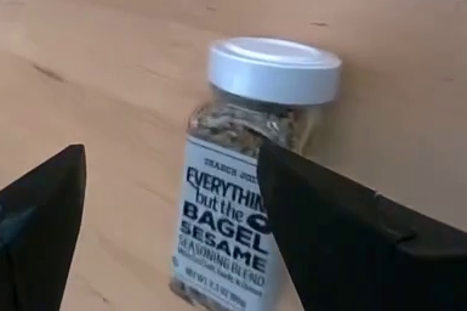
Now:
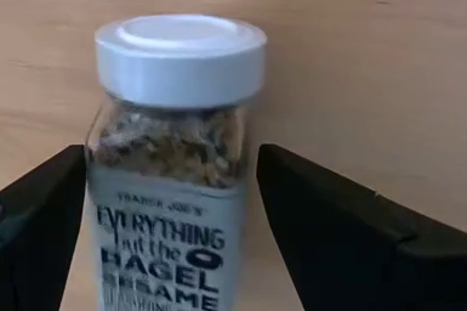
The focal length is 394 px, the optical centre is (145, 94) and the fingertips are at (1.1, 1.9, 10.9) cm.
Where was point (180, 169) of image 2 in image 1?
[252, 151]
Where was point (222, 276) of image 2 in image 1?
[271, 241]
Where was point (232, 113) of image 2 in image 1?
[303, 118]
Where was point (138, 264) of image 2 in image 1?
[210, 219]
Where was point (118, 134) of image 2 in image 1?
[212, 118]
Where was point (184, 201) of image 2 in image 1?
[252, 173]
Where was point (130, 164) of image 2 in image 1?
[216, 141]
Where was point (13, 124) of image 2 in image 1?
[132, 114]
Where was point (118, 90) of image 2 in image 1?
[217, 81]
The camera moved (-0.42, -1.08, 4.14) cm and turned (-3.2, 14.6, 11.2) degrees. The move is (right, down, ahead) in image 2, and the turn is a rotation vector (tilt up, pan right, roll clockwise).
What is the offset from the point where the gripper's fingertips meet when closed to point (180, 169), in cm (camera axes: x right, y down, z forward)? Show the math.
Match in image 1: (252, 151)
Lens distortion: small
Without the rotation = (252, 151) rotated by (3.2, -14.6, -11.2) degrees = (156, 116)
Shift in y = 116 - 169 = -53 px
Pixels from centre = 116 - 94 = 22 px
Depth = (focal length · move down - pixels from centre · move ahead) / shift = (394 · (-1.08) - 22 · 4.14) / (-53) = (-425.52 - 91.08) / (-53) = -516.6 / (-53) = 9.7 cm
Right of the camera = (x - centre x) · depth / focal length = (180 - 145) · 9.7 / 394 = 0.9 cm
Down from the camera = (y - centre y) · depth / focal length = (169 - 94) · 9.7 / 394 = 1.8 cm
From the fingertips = (right, down, depth) - fingertips = (0.9, 1.8, 9.7) - (1.1, 1.9, 10.9) = (-0.2, -0.1, -1.2) cm
Between the fingers? yes
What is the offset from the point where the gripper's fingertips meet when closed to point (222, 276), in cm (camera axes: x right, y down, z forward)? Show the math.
Match in image 1: (271, 241)
Lens distortion: small
Without the rotation = (271, 241) rotated by (3.2, -14.6, -11.2) degrees = (188, 194)
Shift in y = 194 - 276 = -82 px
Pixels from centre = 194 - 94 = 100 px
Depth = (focal length · move down - pixels from centre · move ahead) / shift = (394 · (-1.08) - 100 · 4.14) / (-82) = (-425.52 - 414) / (-82) = -839.52 / (-82) = 10.2 cm
Right of the camera = (x - centre x) · depth / focal length = (222 - 145) · 10.2 / 394 = 2.0 cm
Down from the camera = (y - centre y) · depth / focal length = (276 - 94) · 10.2 / 394 = 4.7 cm
From the fingertips = (right, down, depth) - fingertips = (2.0, 4.7, 10.2) - (1.1, 1.9, 10.9) = (0.9, 2.8, -0.7) cm
Between the fingers? no
